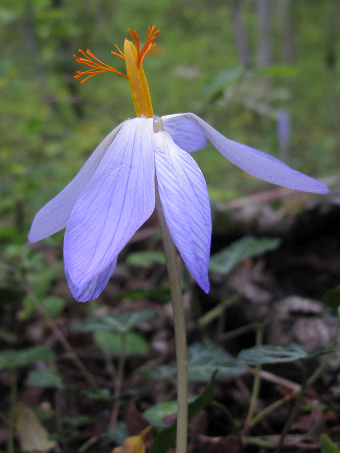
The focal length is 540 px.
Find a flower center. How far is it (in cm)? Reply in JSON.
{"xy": [131, 69], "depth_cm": 14.8}
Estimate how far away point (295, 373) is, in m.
0.212
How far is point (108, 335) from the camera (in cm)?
26.4
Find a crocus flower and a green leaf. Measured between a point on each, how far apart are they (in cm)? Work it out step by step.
Crocus flower: at (133, 185), depth ≈ 13.3 cm
Green leaf: at (201, 364), depth ≈ 19.4 cm
Offset in the image plane ≈ 6.3 cm
Depth offset = 19.4 - 13.3 = 6.1 cm
Total distance = sqrt(offset in the image plane^2 + depth offset^2) = sqrt(6.3^2 + 6.1^2) = 8.8 cm
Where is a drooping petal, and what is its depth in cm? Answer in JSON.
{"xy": [111, 203], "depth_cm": 13.1}
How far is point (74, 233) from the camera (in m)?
0.129
